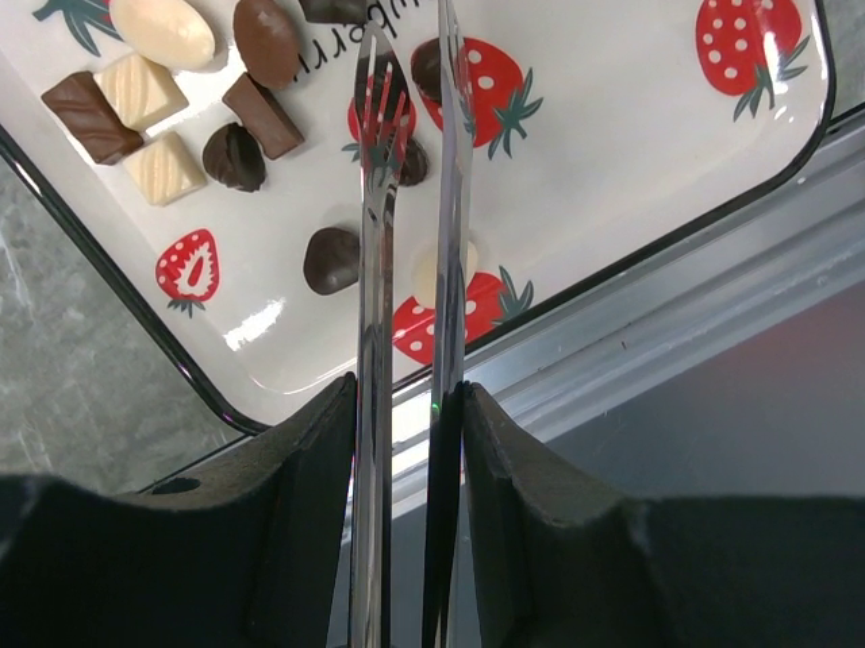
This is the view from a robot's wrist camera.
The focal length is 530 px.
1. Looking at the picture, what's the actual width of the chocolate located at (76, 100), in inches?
0.8 inches
